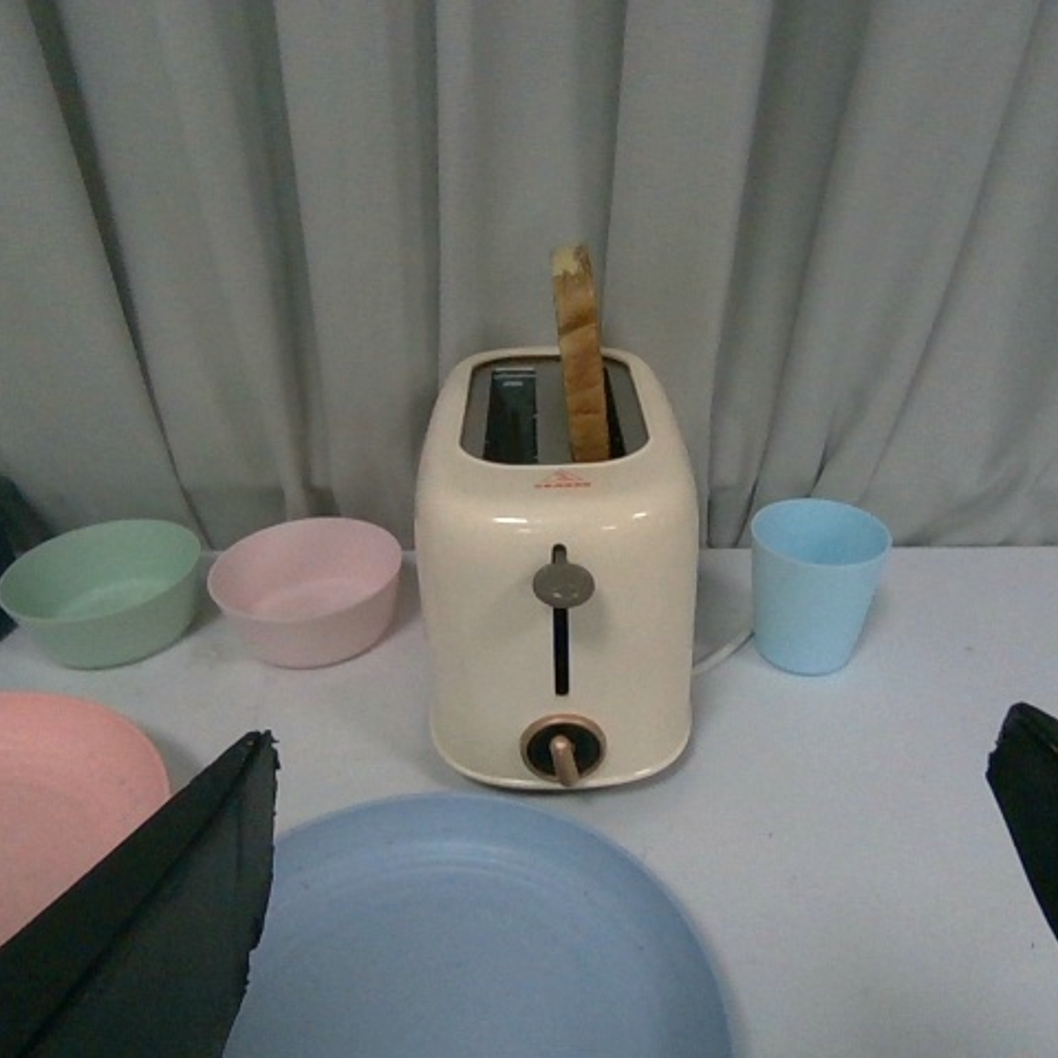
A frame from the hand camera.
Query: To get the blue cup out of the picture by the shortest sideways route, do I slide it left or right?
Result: right
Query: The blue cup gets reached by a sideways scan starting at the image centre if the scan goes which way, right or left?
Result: right
